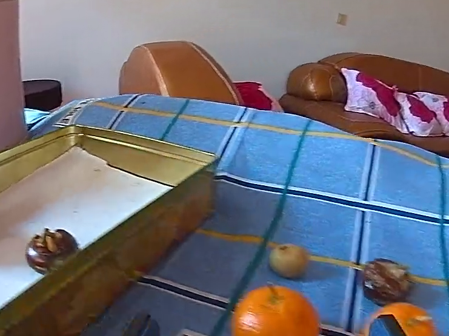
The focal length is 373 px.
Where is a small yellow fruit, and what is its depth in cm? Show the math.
Location: (289, 260)
Opposite edges: (269, 255), (306, 266)
Size in pixels = sqrt((306 - 269)^2 + (266 - 255)^2) = 39 px
Actual size ≈ 2.8 cm
Depth = focal length * actual size / size in pixels = 373 * 2.8 / 39 = 26.8 cm
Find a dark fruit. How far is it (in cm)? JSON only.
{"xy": [388, 280], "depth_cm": 24.3}
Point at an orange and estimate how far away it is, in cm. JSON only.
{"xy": [276, 327], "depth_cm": 18.5}
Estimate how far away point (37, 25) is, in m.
1.822
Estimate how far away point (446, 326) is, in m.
0.234
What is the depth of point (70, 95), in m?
2.147
